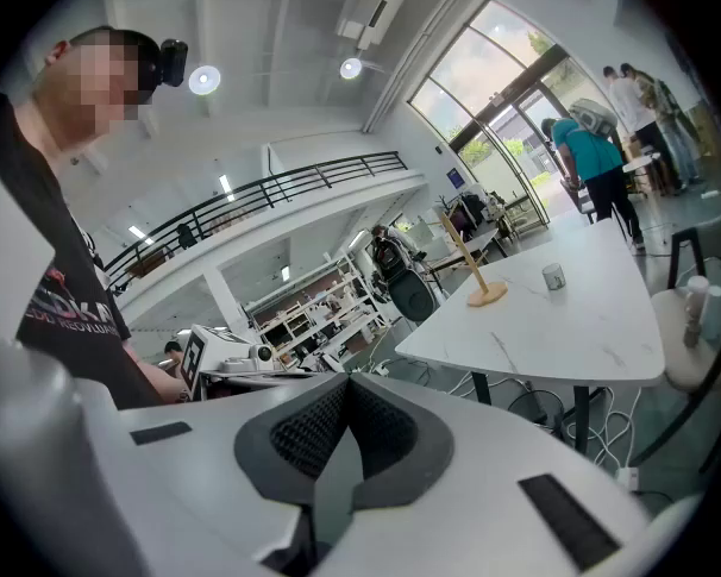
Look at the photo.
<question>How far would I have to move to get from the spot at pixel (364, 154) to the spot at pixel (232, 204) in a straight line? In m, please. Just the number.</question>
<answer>3.45</answer>
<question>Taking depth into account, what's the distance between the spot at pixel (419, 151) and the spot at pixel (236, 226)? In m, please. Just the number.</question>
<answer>4.66</answer>
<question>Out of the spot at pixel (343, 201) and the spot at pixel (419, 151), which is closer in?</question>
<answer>spot at pixel (343, 201)</answer>
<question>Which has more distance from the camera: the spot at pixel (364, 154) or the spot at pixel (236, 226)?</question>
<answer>spot at pixel (364, 154)</answer>
